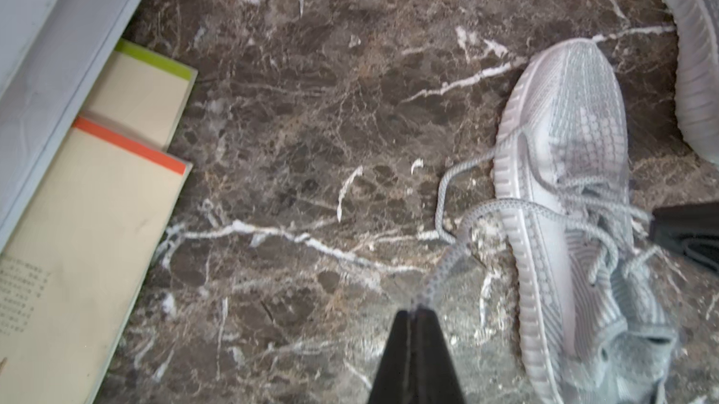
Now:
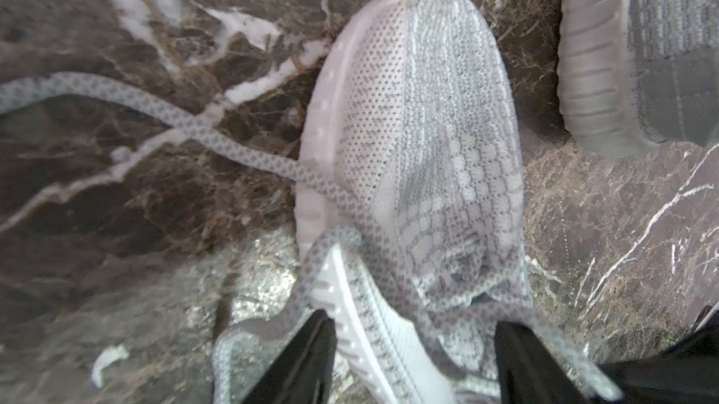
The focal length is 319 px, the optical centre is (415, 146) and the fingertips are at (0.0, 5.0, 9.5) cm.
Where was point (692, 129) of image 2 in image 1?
out of view
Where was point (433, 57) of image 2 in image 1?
[576, 72]
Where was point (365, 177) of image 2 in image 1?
[534, 117]
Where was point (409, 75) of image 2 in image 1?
[563, 76]
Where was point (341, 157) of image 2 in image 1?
[525, 108]
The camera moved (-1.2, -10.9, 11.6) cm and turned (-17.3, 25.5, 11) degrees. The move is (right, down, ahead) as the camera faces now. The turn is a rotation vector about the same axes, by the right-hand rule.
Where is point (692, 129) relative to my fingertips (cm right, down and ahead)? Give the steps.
Match in image 1: out of view, so can't triangulate
Depth by eye ≈ 13.9 cm
Right of the camera = (x − centre x) × depth / focal length = (692 − 415) × 13.9 / 319 = 12.1 cm
Down from the camera = (y − centre y) × depth / focal length = (129 − 146) × 13.9 / 319 = -0.7 cm
Offset = (right, down, depth) − fingertips = (12.1, -0.7, 13.9) − (0.0, 5.0, 9.5) = (12.1, -5.7, 4.4) cm
Between the fingers? no
